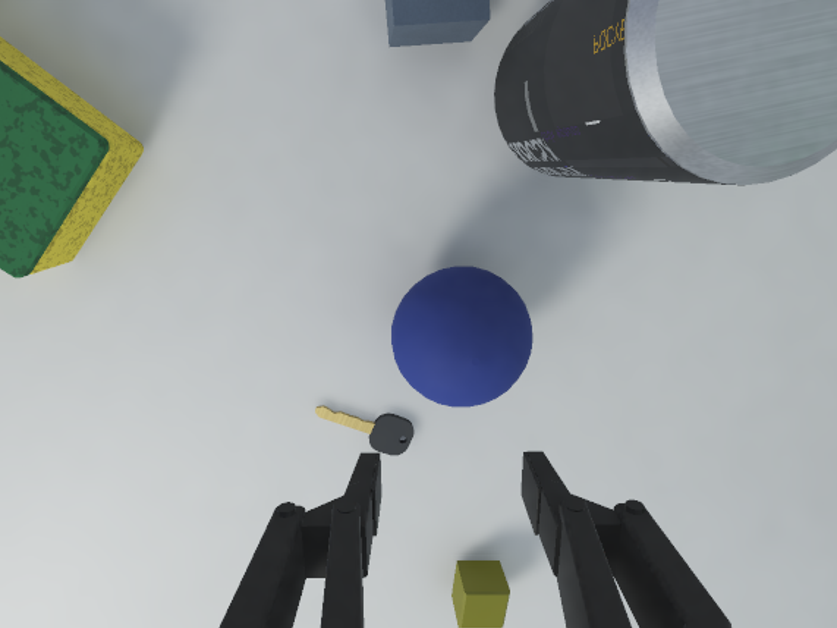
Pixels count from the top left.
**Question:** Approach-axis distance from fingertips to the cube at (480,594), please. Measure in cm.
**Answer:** In the pointing direction, the distance still to close between the jaws and the cube at (480,594) is 8 cm.

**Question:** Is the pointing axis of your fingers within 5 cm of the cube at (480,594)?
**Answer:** No

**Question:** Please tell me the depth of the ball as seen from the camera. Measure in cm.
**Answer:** The depth of the ball is 19 cm.

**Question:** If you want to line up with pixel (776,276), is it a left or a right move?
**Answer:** Compared with the jaws, pixel (776,276) is off to the right.

